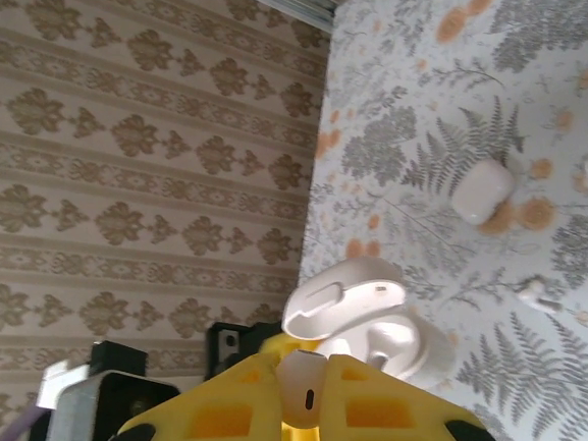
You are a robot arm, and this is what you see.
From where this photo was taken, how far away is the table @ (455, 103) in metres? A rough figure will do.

That's 0.44 metres.

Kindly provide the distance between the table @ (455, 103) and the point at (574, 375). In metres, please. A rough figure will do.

0.29 metres

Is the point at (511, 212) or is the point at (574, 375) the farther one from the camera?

The point at (511, 212), by depth.

